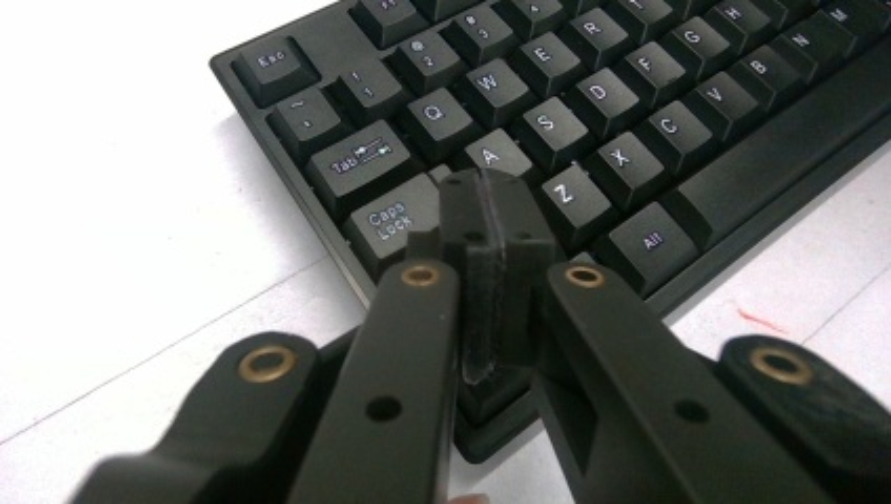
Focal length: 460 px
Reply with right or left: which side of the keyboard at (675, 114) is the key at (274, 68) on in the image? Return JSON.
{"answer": "left"}
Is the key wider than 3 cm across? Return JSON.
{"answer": false}
